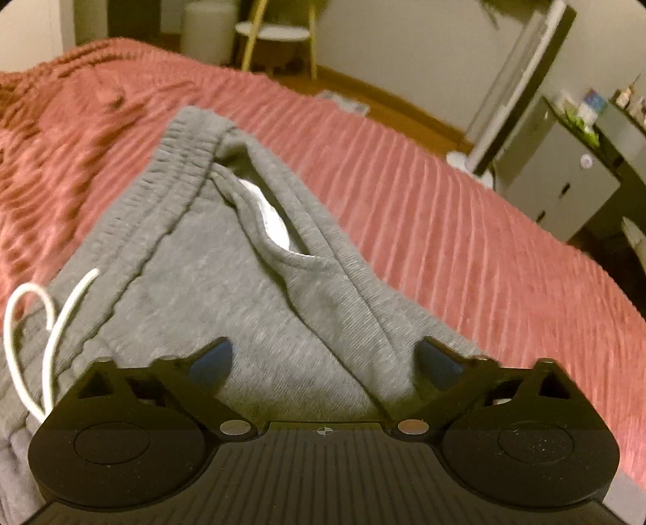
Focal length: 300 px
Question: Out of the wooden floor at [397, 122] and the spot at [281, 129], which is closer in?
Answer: The spot at [281, 129].

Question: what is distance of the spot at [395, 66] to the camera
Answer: ~49.5 in.

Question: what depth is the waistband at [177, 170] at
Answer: ~7.2 in.

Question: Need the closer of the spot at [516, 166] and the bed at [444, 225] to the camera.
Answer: The bed at [444, 225].

